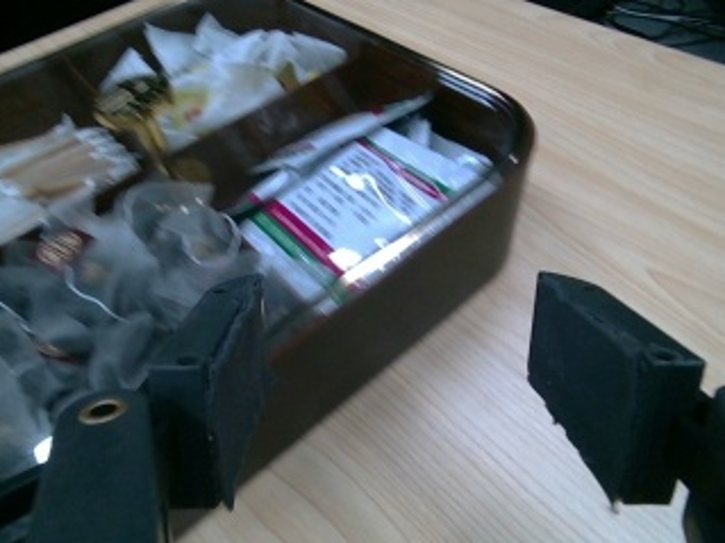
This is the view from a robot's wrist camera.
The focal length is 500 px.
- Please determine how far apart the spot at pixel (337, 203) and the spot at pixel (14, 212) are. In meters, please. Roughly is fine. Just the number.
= 0.14
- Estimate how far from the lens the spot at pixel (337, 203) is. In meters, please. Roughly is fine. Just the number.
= 0.20
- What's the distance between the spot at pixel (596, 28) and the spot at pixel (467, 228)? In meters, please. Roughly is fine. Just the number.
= 0.28
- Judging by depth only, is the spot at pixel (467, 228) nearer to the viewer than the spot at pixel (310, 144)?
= Yes.
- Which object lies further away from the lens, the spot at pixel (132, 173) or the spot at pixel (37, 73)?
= spot at pixel (37, 73)
